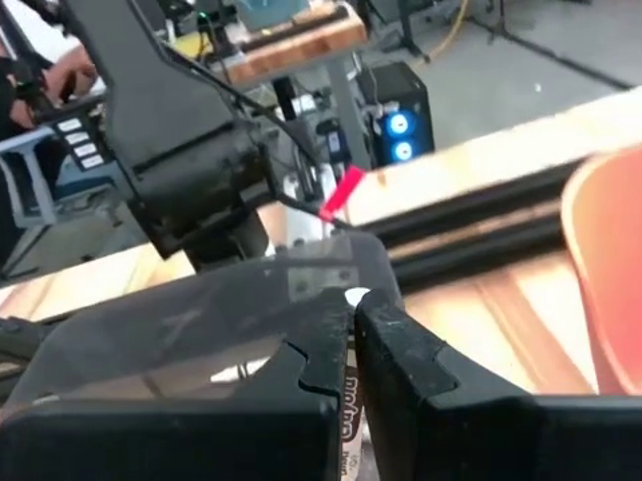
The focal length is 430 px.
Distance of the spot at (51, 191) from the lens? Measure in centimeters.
181.0 cm

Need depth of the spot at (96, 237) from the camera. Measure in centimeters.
244.8 cm

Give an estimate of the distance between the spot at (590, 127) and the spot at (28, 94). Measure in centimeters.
160.1 cm

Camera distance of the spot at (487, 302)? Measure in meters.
0.272 m

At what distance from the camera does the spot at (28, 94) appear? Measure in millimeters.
1391 mm

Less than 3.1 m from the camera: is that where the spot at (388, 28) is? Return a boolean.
false

